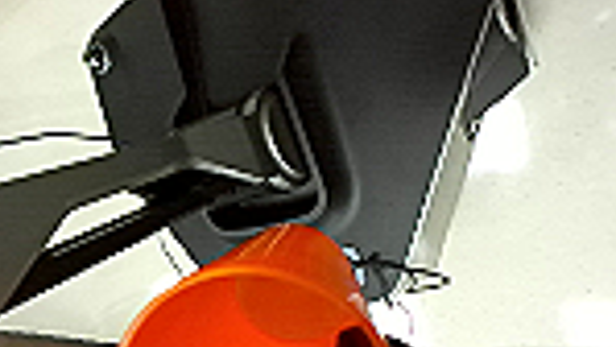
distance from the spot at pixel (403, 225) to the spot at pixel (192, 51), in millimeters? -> about 424 millimeters
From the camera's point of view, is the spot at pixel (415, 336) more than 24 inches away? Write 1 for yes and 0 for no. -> 1
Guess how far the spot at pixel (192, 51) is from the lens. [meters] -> about 0.598 meters
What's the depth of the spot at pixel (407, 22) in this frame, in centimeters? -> about 39.8 centimeters
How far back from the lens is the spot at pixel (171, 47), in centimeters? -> about 58.3 centimeters
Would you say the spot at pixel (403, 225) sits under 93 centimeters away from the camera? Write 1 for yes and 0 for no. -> 1
